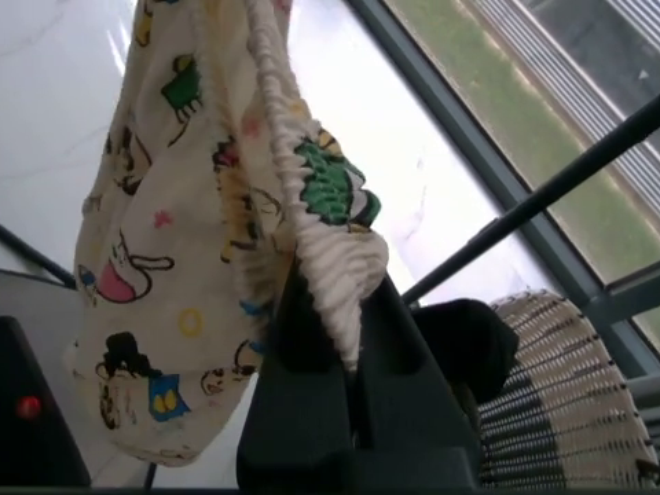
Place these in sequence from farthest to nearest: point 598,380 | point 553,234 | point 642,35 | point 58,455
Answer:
point 553,234 > point 642,35 > point 598,380 > point 58,455

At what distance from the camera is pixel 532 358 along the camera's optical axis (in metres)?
0.763

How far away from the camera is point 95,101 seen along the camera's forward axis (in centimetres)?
105.2

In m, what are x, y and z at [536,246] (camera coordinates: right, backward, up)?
(0.622, -1.394, 0.002)

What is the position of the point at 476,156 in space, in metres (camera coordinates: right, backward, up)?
(0.461, -1.450, 0.290)

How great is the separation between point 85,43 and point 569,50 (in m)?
1.268

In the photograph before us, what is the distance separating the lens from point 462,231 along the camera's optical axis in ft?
4.416

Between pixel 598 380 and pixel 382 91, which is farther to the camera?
pixel 382 91

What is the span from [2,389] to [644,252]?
145.6cm

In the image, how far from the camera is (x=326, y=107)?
1.368 meters

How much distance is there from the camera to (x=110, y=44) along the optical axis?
3.752 feet

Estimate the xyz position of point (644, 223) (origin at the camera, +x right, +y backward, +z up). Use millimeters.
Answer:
(813, -1215, 63)

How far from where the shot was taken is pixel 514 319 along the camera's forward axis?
75.0cm

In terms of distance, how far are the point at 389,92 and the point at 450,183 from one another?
1.236 feet

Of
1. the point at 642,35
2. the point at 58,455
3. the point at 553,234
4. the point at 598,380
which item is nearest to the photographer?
the point at 58,455

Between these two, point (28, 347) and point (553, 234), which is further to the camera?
point (553, 234)

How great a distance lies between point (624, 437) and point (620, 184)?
79.2 cm

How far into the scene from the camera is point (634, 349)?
1290 millimetres

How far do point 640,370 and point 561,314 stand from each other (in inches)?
30.63

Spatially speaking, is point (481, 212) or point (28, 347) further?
point (481, 212)

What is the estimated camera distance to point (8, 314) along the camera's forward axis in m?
0.556

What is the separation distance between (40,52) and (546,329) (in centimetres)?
127.7

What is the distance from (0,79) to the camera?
38.40 inches
